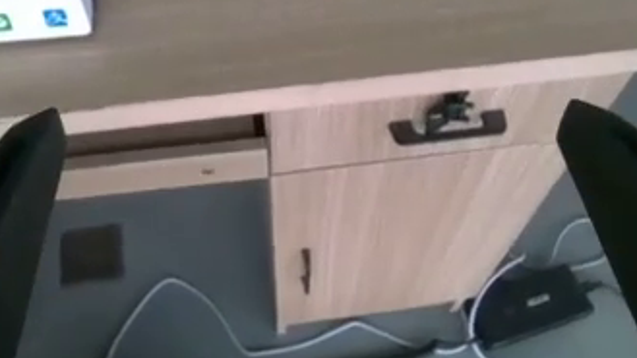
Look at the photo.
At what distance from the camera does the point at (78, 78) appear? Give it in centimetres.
Close to 49.5 cm.

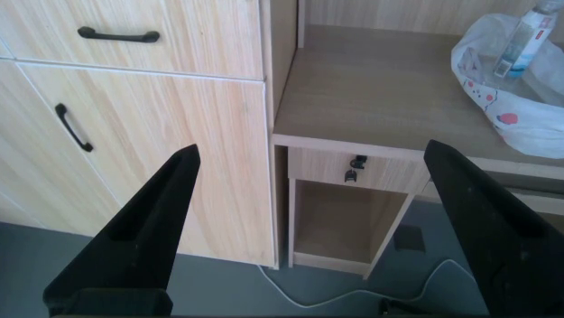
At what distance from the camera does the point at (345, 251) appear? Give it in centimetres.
Close to 103.0 cm.

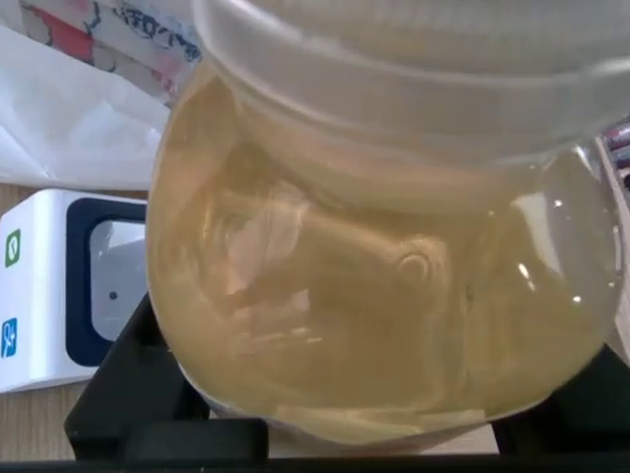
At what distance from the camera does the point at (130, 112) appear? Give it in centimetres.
Close to 24.0 cm.

